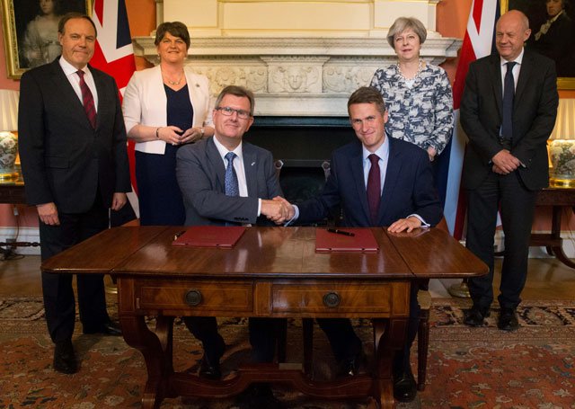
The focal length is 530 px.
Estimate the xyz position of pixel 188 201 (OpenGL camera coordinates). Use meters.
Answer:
(-0.44, 0.01, -2.38)

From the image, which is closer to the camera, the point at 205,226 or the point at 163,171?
the point at 205,226

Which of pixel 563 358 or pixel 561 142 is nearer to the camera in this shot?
pixel 563 358

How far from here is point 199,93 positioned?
3.14m

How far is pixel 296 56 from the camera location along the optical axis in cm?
410

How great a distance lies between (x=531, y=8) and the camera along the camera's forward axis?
420cm

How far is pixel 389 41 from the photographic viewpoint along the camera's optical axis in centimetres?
320

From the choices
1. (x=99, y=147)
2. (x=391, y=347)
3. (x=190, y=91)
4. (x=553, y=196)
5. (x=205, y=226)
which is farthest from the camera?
(x=553, y=196)

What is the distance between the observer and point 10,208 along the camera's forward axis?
15.3ft

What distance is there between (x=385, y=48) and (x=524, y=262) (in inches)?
75.8

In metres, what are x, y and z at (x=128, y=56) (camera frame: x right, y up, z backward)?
(-1.20, 1.12, -4.01)

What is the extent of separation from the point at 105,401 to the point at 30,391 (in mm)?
360

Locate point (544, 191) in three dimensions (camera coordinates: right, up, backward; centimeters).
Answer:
(185, 9, -382)

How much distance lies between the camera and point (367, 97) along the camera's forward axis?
2.31 m

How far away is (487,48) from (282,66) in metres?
1.51

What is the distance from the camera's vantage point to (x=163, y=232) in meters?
2.13

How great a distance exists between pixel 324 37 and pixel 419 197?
209 cm

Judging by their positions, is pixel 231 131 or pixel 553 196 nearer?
pixel 231 131

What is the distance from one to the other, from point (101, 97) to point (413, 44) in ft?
5.72

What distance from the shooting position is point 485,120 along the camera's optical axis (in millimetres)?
3096

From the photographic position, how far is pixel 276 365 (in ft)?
6.75

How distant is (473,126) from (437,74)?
1.23 feet

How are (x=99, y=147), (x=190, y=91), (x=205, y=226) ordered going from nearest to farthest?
(x=205, y=226) < (x=99, y=147) < (x=190, y=91)
